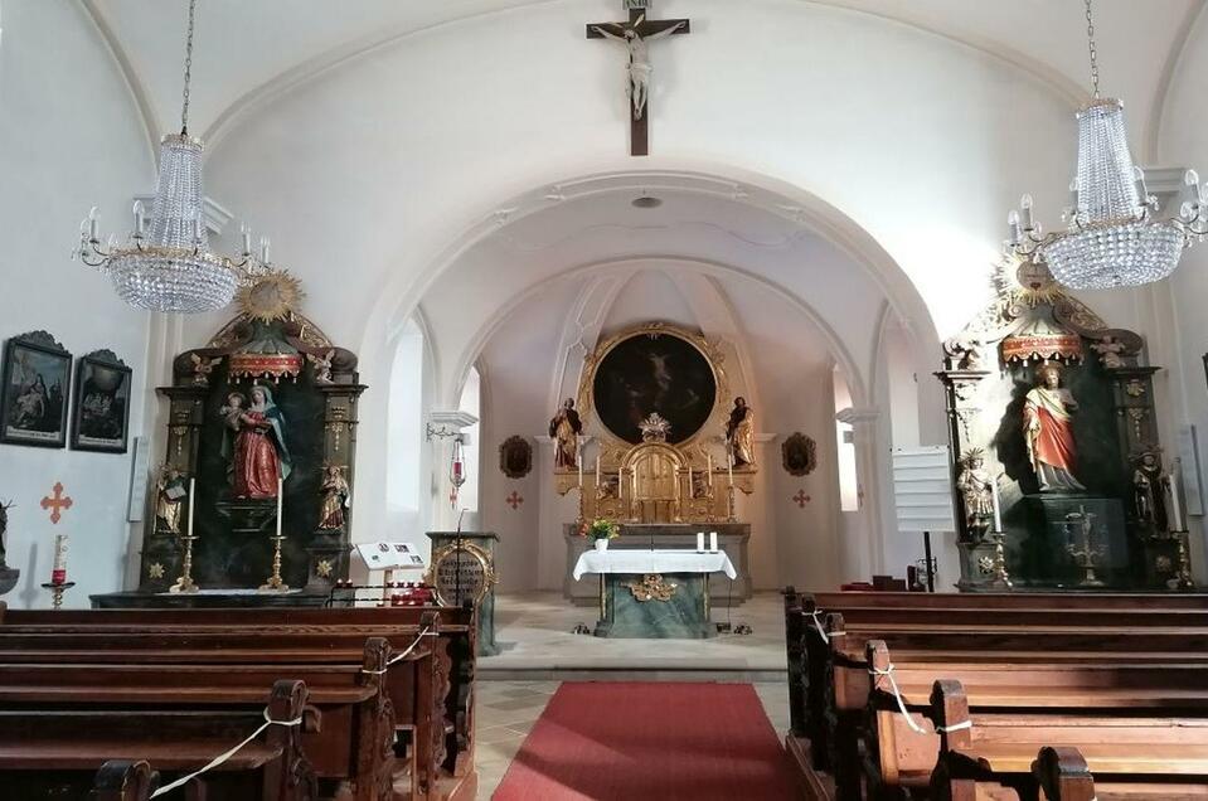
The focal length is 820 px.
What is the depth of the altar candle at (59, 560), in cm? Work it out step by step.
Opposite edges: (62, 534), (58, 585)
Actual size ~ 38.0 cm
Apparent size = sqrt((62 - 58)**2 + (585 - 534)**2) = 51 px
Depth = focal length * actual size / apparent size = 820 * 38.0 / 51 = 611.0 cm
